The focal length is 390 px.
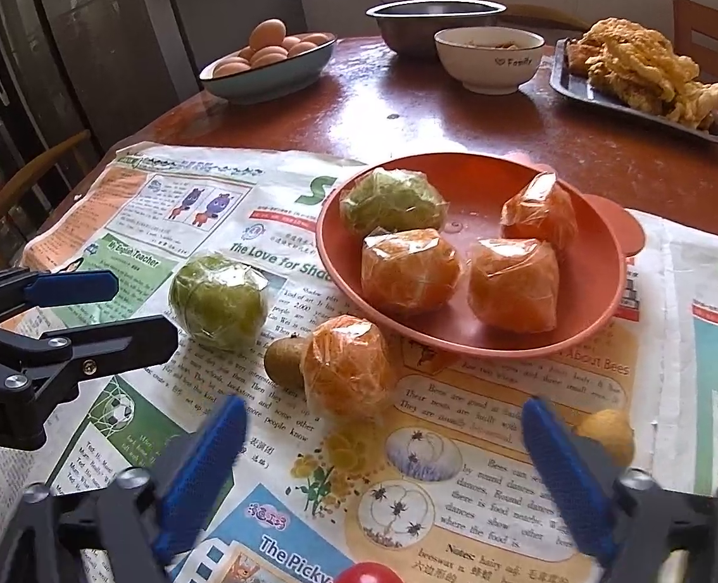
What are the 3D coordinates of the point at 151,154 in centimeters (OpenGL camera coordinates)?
(-23.1, 15.0, -36.6)

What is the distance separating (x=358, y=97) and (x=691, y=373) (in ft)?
1.271

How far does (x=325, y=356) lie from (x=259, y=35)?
0.480 m

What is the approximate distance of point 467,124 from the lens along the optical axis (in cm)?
30.7

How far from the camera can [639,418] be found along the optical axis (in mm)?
126

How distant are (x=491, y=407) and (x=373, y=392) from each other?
0.052 meters

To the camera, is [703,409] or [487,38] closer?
[703,409]

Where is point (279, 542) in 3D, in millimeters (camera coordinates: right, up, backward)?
(-32, -95, -124)

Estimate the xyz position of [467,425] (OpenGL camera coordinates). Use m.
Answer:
(0.043, -0.053, -0.144)

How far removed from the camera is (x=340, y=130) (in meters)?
0.331

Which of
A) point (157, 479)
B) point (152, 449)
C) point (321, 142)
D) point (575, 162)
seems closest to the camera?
point (157, 479)

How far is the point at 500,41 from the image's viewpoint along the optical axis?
358 millimetres

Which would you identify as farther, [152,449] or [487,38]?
[487,38]

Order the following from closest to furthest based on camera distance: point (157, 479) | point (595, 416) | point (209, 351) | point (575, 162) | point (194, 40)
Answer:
point (157, 479) → point (595, 416) → point (209, 351) → point (575, 162) → point (194, 40)

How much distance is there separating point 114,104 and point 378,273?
3.527 feet

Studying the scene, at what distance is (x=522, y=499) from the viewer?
0.392ft

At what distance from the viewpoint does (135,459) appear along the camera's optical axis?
0.505ft

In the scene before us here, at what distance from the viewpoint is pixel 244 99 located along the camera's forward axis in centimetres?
41.8

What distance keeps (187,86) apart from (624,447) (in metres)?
0.968

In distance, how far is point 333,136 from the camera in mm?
325

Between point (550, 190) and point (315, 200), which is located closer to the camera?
point (550, 190)

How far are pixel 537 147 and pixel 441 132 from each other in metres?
0.081

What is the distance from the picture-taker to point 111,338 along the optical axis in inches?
4.61
